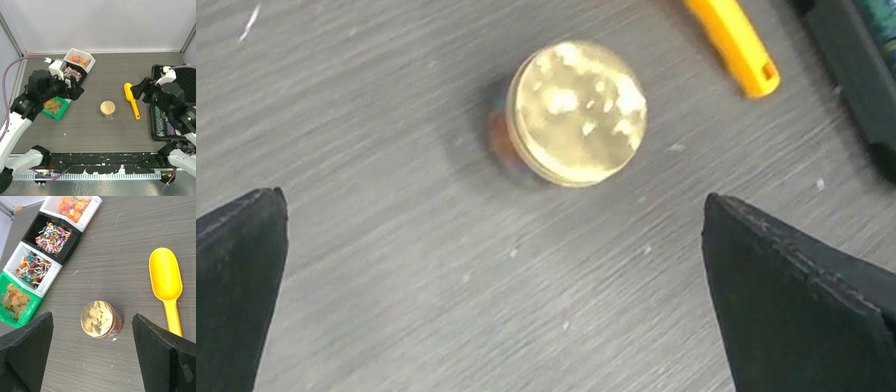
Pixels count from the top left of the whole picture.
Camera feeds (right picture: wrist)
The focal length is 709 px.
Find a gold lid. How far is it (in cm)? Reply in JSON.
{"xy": [579, 113], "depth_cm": 40.7}
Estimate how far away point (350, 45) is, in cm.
44.5
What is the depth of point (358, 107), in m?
0.437
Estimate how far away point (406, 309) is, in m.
0.417
